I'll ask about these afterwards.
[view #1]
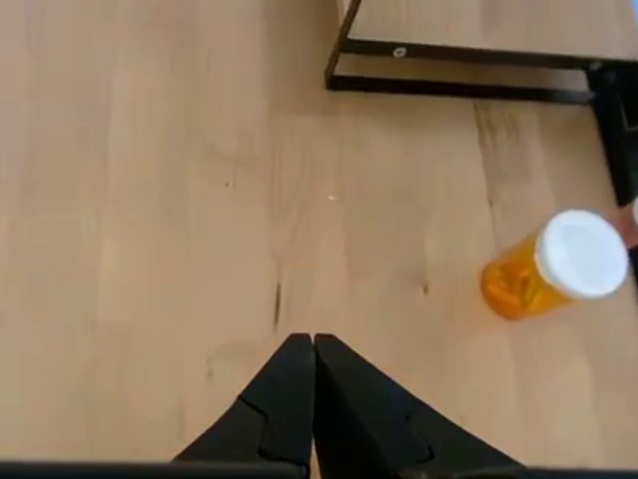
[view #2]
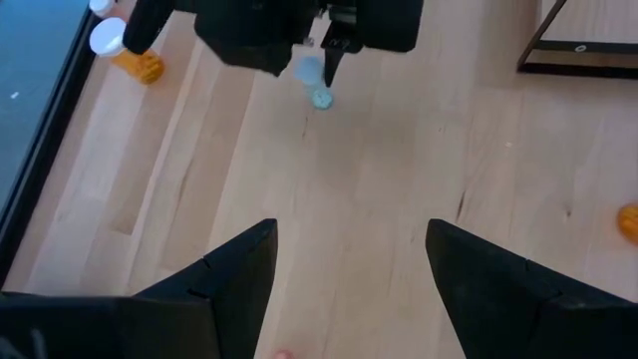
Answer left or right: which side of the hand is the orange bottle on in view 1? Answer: right
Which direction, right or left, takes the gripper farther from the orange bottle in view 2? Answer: right
